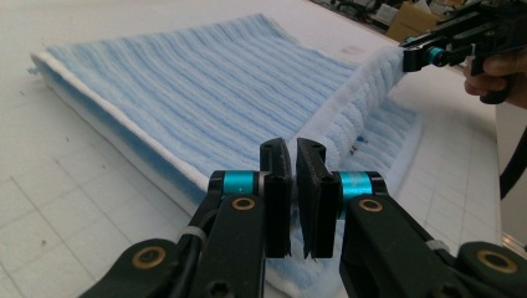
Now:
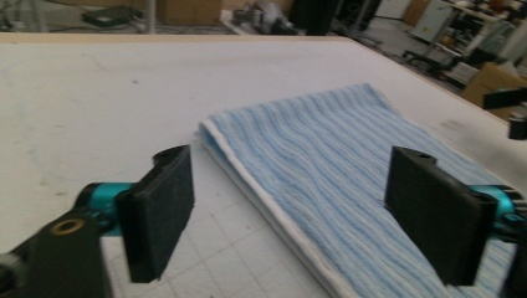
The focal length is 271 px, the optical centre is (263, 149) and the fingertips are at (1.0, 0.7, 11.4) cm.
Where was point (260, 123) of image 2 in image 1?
[119, 54]
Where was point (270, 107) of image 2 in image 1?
[135, 40]
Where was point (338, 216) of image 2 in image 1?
[198, 133]
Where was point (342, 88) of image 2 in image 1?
[231, 20]
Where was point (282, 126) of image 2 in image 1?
[151, 57]
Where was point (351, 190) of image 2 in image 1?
[220, 111]
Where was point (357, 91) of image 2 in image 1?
[249, 22]
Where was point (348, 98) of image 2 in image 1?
[238, 30]
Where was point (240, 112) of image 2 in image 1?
[91, 44]
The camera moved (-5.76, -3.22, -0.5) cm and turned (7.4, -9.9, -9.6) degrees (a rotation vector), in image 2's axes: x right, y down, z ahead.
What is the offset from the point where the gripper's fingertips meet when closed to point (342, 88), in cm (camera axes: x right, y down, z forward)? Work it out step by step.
Same point in image 1: (231, 20)
Lens distortion: small
Without the rotation = (231, 20) rotated by (-7.4, 9.9, 9.6) degrees = (296, 61)
Parallax in x = 296 - 342 = -46 px
Pixels from centre = 296 - 263 = 33 px
Depth = (focal length * move right - pixels from centre * move ahead) / parallax = (271 * (-5.76) - 33 * (-0.5)) / (-46) = (-1560.96 - (-16.5)) / (-46) = -1544.46 / (-46) = 33.6 cm
Right of the camera = (x - centre x) * depth / focal length = (342 - 263) * 33.6 / 271 = 9.8 cm
Down from the camera = (y - centre y) * depth / focal length = (88 - 149) * 33.6 / 271 = -7.6 cm
Offset = (right, down, depth) - fingertips = (9.8, -7.6, 33.6) - (1.0, 0.7, 11.4) = (8.8, -8.3, 22.2) cm
Between the fingers? no
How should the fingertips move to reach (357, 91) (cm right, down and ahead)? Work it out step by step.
Same point in image 1: (249, 22)
Lens distortion: small
Without the rotation = (249, 22) rotated by (-7.4, 9.9, 9.6) degrees = (313, 64)
Parallax in x = 313 - 357 = -44 px
Pixels from centre = 313 - 263 = 50 px
Depth = (focal length * move right - pixels from centre * move ahead) / parallax = (271 * (-5.76) - 50 * (-0.5)) / (-44) = (-1560.96 - (-25)) / (-44) = -1535.96 / (-44) = 34.9 cm
Right of the camera = (x - centre x) * depth / focal length = (357 - 263) * 34.9 / 271 = 12.1 cm
Down from the camera = (y - centre y) * depth / focal length = (91 - 149) * 34.9 / 271 = -7.5 cm
Offset = (right, down, depth) - fingertips = (12.1, -7.5, 34.9) - (1.0, 0.7, 11.4) = (11.1, -8.2, 23.5) cm
Between the fingers? no
